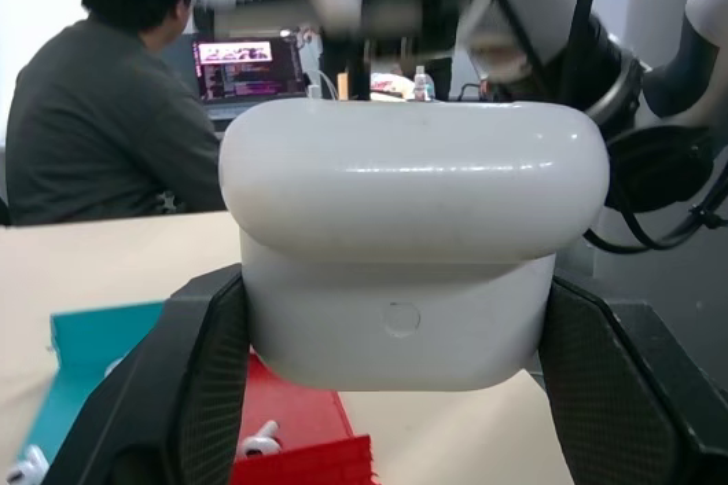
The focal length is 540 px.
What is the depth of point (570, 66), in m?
0.28
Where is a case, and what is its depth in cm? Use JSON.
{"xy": [399, 247], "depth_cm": 7.6}
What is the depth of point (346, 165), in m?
0.07
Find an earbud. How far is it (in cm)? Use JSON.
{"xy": [26, 470], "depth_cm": 22.6}
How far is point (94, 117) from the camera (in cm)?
86.0
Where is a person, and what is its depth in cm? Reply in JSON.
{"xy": [125, 96], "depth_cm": 85.9}
